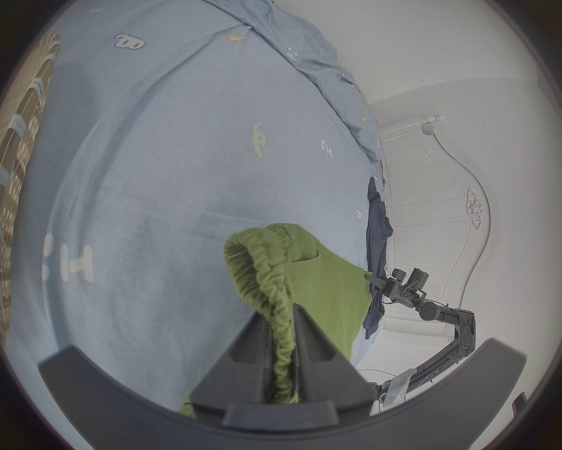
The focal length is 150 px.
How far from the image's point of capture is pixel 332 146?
0.346 meters

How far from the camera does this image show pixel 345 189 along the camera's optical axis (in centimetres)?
37.4

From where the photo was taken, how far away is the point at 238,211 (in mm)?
157

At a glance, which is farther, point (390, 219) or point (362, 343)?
point (390, 219)

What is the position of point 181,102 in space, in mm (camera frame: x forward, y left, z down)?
(112, 104, -128)

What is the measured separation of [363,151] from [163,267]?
0.756m

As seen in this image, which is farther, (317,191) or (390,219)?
(390,219)

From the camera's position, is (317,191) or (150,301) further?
(317,191)

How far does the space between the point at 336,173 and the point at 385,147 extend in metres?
0.987

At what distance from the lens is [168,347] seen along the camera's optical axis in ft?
0.300

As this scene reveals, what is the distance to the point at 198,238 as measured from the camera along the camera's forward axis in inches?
4.99

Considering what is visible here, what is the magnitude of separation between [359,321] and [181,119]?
1.846 feet

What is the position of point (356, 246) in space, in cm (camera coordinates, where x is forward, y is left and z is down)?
(39.9, -21.0, 5.8)

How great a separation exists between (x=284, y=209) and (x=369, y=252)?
429mm

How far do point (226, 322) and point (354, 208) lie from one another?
40.7 centimetres

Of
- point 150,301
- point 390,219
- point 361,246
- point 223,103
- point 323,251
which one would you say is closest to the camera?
point 150,301

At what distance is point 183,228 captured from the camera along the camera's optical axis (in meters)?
0.118

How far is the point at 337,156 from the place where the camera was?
361mm

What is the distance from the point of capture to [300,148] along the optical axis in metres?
0.248

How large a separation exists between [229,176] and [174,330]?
6.28 inches

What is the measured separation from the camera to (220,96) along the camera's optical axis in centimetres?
14.4

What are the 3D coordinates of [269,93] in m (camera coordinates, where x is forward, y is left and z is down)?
(0.205, 0.019, -0.222)

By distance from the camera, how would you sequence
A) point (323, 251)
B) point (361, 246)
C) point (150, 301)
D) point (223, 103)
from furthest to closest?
point (361, 246)
point (323, 251)
point (223, 103)
point (150, 301)
